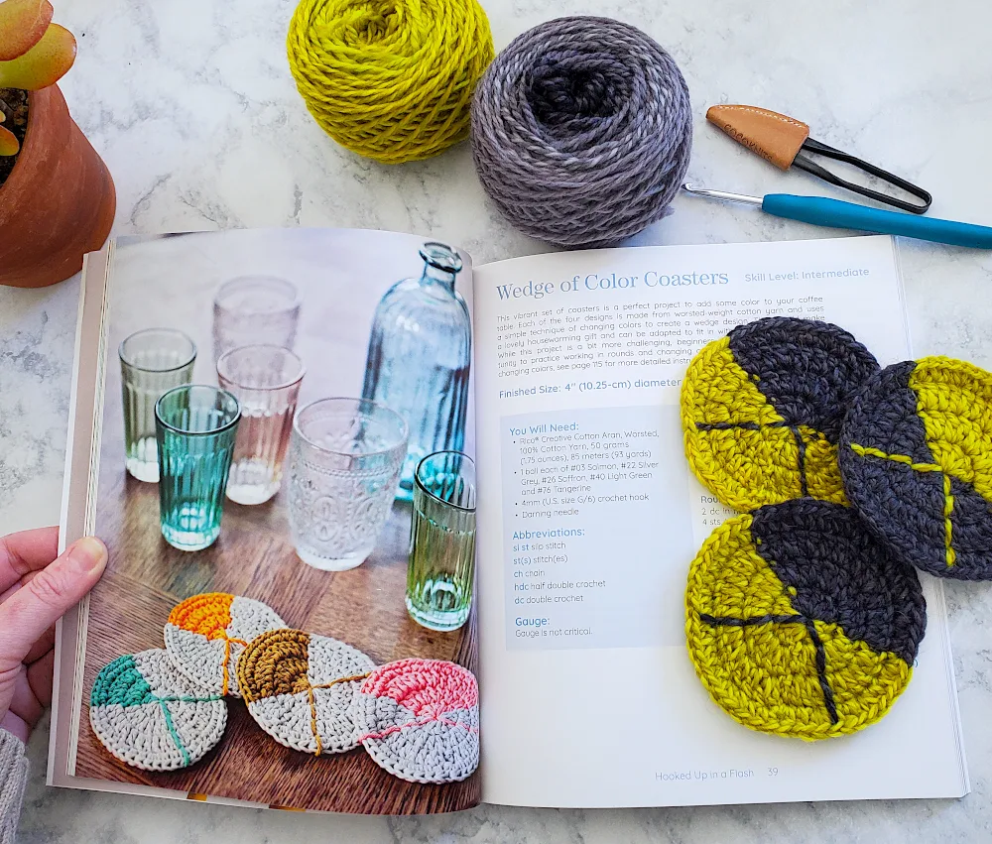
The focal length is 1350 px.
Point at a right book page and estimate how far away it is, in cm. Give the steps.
Location: (645, 531)
Opposite edges: (617, 249), (684, 804)
Apparent size = √((684 - 617)² + (804 - 249)²) = 559 px
Real size ≈ 24.6 cm
Distance = focal length · real size / apparent size = 1350 · 24.6 / 559 = 59.4 cm
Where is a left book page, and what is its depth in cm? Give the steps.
Location: (263, 523)
Opposite edges: (263, 233), (263, 804)
Apparent size = 804 - 233 = 571 px
Real size ≈ 25.0 cm
Distance = focal length · real size / apparent size = 1350 · 25.0 / 571 = 59.1 cm
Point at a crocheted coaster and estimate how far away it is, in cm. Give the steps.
Location: (803, 620)
Opposite edges: (713, 533), (890, 705)
Apparent size = √((890 - 713)² + (705 - 533)²) = 247 px
Real size ≈ 10.5 cm
Distance = focal length · real size / apparent size = 1350 · 10.5 / 247 = 57.4 cm
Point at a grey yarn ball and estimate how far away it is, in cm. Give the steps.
Location: (581, 131)
Opposite edges: (569, 246), (593, 18)
Apparent size = √((593 - 569)² + (246 - 18)²) = 229 px
Real size ≈ 9.9 cm
Distance = focal length · real size / apparent size = 1350 · 9.9 / 229 = 58.4 cm
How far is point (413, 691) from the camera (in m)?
0.575
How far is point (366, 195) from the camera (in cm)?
65.0
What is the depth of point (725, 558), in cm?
58.5
